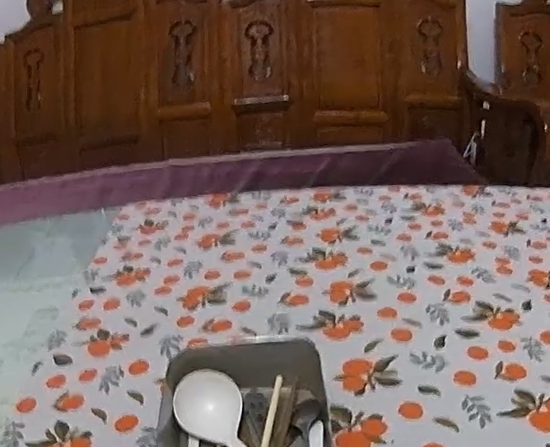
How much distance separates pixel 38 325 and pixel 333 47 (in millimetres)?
1134

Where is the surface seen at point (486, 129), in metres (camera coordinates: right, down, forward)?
(0.522, -0.258, 1.199)

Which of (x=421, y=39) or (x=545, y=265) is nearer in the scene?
(x=545, y=265)

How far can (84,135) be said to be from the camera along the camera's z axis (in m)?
1.464

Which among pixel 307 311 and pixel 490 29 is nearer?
pixel 307 311

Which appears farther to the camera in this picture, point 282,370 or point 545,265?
point 545,265

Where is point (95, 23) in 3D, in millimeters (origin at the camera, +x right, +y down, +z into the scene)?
(-553, -629, 1401)

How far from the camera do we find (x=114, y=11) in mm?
1393

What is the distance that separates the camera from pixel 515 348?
1.466 feet

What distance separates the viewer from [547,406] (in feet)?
1.220

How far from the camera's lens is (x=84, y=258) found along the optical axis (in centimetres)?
68.8

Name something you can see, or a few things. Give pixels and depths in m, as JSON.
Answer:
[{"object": "carved wooden bench", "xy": [261, 62], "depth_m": 1.414}, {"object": "tablecloth", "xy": [509, 351], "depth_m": 0.445}, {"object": "white spoon", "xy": [207, 404], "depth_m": 0.377}]

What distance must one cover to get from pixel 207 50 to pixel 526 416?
131.0 cm

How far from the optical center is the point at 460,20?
4.449 ft

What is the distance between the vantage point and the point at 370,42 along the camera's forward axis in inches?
54.65

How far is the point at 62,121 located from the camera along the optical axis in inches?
57.47

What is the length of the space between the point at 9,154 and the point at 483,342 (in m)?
1.521

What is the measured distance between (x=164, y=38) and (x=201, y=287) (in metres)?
1.062
